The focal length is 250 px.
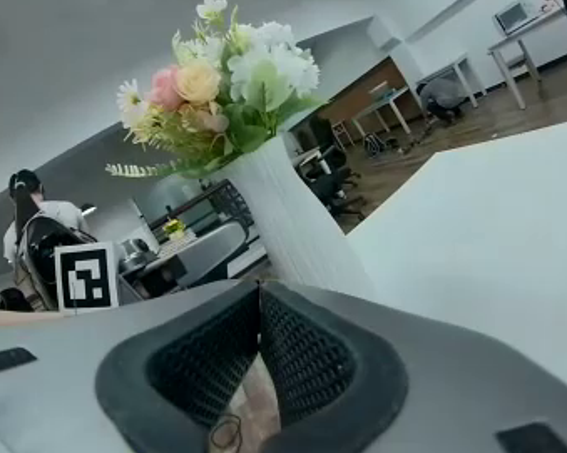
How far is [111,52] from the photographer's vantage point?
72.50 inches

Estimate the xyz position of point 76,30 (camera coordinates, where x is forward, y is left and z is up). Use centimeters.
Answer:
(158.8, 221.6, 195.3)

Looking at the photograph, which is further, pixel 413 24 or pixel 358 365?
pixel 413 24

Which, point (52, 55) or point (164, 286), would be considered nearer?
point (164, 286)

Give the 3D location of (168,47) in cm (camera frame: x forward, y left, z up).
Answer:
(207.6, 125.0, 189.5)

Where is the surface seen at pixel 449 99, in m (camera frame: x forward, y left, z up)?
(3.135, -2.559, 1.746)

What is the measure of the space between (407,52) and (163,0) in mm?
3688

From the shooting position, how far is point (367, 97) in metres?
4.20

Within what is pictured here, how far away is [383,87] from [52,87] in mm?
4854

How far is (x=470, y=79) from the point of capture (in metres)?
2.89

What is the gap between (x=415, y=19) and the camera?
2.72 metres

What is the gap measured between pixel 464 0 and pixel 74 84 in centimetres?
495.7

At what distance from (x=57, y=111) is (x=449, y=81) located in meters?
5.15

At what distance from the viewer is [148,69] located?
2047 mm

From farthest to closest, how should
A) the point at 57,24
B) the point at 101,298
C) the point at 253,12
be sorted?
the point at 253,12, the point at 57,24, the point at 101,298

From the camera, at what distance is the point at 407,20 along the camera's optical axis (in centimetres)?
281.2

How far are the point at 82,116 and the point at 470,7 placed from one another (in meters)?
4.98

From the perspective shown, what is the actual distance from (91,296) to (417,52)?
4.59m

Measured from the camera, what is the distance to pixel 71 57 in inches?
65.86

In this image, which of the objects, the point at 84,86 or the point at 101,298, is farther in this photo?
the point at 84,86

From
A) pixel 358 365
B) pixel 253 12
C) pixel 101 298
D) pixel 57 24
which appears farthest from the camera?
pixel 253 12

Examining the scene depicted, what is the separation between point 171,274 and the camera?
0.682 ft

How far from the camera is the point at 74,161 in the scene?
2800mm
